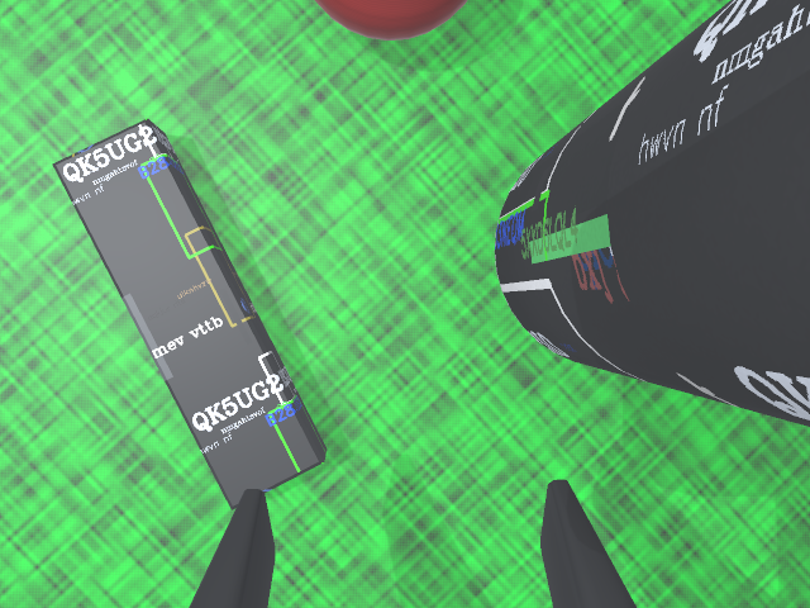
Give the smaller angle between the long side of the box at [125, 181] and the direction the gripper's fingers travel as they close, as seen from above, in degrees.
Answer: 65 deg.
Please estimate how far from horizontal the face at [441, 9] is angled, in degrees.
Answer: 79 deg.
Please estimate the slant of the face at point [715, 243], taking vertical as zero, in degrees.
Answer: 0 deg.
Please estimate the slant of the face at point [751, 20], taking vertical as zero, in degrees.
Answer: 0 deg.
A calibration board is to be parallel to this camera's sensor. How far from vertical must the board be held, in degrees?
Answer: 86 deg.
